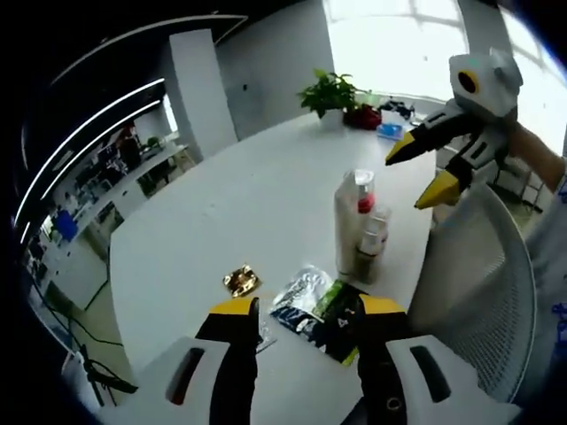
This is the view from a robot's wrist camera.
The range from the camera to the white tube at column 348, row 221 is 0.204m.
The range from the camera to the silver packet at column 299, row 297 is 0.286m.
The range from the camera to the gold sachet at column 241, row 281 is 0.330m.
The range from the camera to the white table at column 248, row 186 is 0.613m.
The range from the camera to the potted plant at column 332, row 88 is 0.847m.
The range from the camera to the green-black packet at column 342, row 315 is 0.248m.
